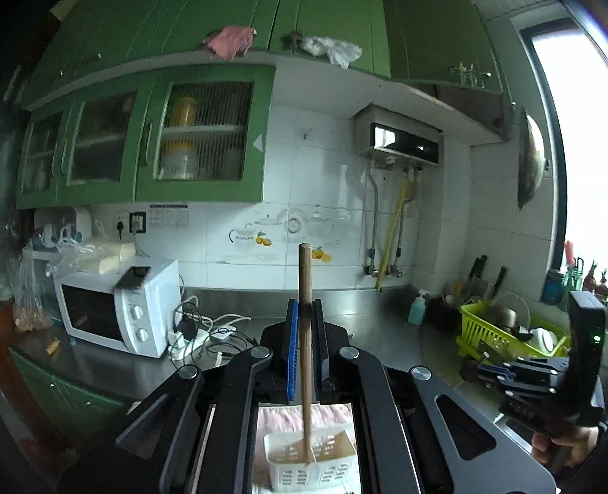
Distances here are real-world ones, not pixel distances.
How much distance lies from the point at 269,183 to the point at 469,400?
1.025 meters

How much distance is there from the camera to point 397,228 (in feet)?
3.382

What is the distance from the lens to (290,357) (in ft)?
0.260

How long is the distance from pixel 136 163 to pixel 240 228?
1.596ft

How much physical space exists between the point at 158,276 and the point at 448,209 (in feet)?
3.852

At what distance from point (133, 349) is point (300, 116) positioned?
3.417 ft

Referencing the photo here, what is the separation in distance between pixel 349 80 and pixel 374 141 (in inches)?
10.19

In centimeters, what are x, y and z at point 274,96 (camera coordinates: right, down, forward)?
(-11.7, -54.9, 73.1)

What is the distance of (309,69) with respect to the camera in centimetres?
52.9

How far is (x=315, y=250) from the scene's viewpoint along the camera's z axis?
0.990m

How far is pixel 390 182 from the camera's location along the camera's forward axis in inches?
39.68

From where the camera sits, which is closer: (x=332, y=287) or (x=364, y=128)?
(x=364, y=128)

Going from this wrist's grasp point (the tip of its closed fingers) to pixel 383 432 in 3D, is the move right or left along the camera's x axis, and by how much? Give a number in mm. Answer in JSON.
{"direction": "right", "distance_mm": 20}

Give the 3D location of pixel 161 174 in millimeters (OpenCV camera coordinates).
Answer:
(-427, -211, 575)

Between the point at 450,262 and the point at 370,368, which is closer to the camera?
the point at 370,368

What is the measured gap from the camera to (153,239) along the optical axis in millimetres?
817

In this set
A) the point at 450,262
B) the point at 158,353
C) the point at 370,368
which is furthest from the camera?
the point at 450,262

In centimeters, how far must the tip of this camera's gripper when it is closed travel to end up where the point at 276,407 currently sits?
47.8

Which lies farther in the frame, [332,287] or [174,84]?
[332,287]

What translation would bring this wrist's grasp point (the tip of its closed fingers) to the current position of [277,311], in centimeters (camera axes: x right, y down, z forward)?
(-12.2, 24.5, 84.0)

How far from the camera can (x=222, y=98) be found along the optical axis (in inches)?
21.83

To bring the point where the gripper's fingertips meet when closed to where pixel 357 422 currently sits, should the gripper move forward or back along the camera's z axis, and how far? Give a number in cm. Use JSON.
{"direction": "back", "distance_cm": 7.4}

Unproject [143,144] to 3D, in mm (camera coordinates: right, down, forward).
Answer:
(-444, -276, 482)

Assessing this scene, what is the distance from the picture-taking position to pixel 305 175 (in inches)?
36.26

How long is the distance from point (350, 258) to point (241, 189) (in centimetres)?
61.9

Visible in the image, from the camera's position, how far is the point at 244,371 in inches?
2.66

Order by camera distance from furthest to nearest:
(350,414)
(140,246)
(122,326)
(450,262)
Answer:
(450,262) → (140,246) → (122,326) → (350,414)
